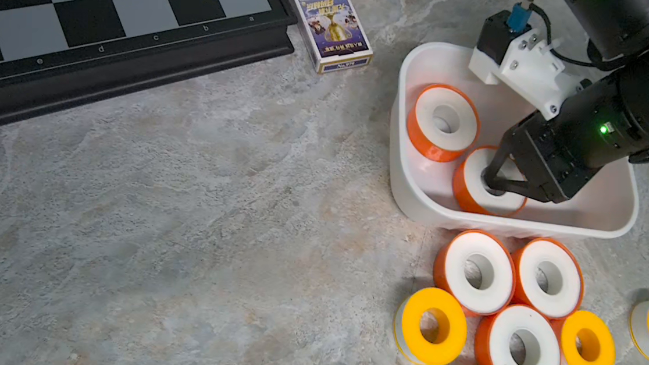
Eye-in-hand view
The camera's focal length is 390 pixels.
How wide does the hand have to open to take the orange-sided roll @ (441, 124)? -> About 7 centimeters, judging by the image.
